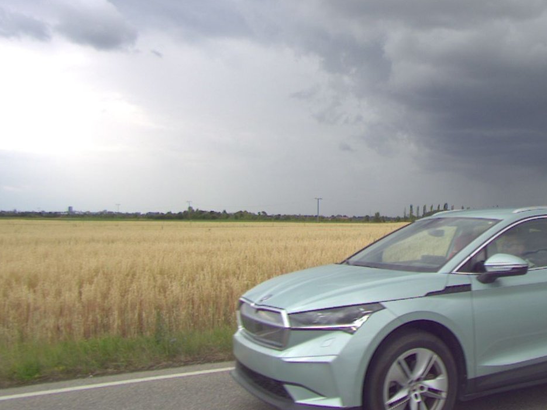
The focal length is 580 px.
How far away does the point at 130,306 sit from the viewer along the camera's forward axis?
8198 mm

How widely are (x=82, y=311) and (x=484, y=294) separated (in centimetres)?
552

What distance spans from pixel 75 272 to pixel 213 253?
9.05 feet

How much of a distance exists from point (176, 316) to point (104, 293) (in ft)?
4.38

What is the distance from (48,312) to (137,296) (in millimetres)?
1034

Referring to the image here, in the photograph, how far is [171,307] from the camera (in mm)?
7869

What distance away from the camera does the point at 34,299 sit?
7.53 metres

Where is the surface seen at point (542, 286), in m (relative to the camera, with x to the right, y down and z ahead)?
(2.11, 0.62, 4.23)

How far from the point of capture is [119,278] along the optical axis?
880 centimetres

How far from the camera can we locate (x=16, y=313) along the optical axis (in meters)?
7.64

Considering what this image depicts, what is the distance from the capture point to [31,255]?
10.0 m

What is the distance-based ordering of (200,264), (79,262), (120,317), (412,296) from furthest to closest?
(200,264)
(79,262)
(120,317)
(412,296)

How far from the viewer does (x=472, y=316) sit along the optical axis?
3.97 metres

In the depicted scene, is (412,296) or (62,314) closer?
(412,296)

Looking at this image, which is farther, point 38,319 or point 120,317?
point 120,317

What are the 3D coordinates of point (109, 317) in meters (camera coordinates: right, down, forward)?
(-2.03, 1.38, 7.88)

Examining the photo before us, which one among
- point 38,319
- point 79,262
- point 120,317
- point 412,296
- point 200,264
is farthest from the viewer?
point 200,264

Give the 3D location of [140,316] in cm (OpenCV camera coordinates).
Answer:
(-165, 137, 782)

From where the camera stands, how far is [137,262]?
30.5ft

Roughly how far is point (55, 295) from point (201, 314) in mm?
1818

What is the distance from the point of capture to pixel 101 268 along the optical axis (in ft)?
28.9

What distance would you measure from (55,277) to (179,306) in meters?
1.85
